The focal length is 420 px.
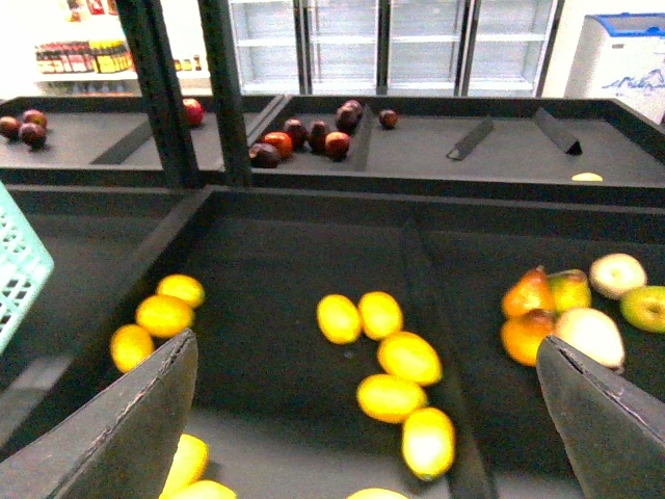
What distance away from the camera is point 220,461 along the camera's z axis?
1.615ft

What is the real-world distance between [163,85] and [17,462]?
893 mm

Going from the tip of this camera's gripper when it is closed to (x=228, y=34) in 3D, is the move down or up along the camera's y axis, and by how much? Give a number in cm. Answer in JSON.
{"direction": "up", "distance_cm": 45.1}

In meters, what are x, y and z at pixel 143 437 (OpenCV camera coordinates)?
(-0.035, 0.034, 0.076)

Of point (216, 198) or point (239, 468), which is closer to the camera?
point (239, 468)

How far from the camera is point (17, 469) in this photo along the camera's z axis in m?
0.059

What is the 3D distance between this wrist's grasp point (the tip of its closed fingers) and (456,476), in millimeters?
419

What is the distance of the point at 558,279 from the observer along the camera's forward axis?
0.666 m

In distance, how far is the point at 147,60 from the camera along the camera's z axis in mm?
785

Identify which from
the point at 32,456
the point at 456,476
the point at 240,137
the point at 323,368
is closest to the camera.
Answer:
the point at 32,456

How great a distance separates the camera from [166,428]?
0.084m

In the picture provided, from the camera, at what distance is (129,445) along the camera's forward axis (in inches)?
2.82

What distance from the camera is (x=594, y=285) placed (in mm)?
701

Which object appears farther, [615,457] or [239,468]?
[239,468]

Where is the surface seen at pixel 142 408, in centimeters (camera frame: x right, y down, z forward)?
(-3.5, 2.8, 7.5)

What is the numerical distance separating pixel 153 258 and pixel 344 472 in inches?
18.62

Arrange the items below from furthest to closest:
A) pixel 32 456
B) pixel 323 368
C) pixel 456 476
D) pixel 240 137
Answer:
pixel 240 137, pixel 323 368, pixel 456 476, pixel 32 456

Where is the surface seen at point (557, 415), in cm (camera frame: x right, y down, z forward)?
(5.0, 3.6, 9.2)

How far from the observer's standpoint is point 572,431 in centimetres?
8.7

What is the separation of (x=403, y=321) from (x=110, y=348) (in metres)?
0.440

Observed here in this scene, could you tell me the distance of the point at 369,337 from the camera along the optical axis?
2.137ft

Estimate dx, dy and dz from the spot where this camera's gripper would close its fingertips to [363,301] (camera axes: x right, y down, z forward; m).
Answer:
(0.040, 0.053, 0.561)

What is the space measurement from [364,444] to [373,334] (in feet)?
0.558

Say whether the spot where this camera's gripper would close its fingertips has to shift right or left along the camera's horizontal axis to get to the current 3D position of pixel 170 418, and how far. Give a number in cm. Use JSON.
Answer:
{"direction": "left", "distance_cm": 4.1}

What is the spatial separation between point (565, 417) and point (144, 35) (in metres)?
0.895

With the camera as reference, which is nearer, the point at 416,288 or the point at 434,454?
the point at 434,454

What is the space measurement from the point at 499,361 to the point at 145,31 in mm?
830
